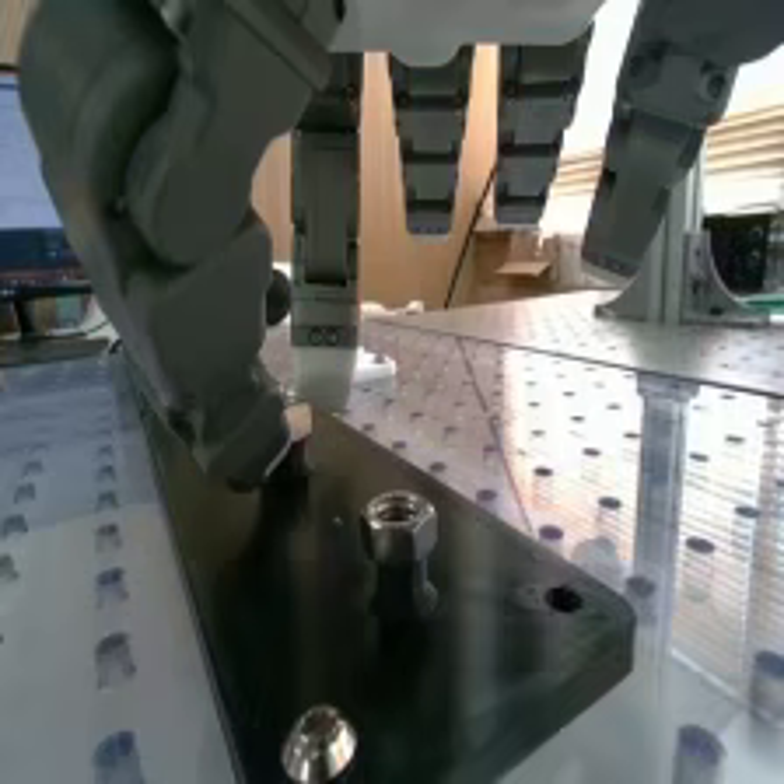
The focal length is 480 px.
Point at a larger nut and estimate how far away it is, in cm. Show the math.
Location: (400, 526)
Edge pixels: (365, 528), (435, 528)
Size in the image = 435 - 365 = 70 px
Actual size ~ 1.3 cm
Distance = focal length * actual size / size in the image = 480 * 1.3 / 70 = 8.9 cm
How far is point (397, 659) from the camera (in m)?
0.08
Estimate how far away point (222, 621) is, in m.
0.09
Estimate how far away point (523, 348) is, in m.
0.35
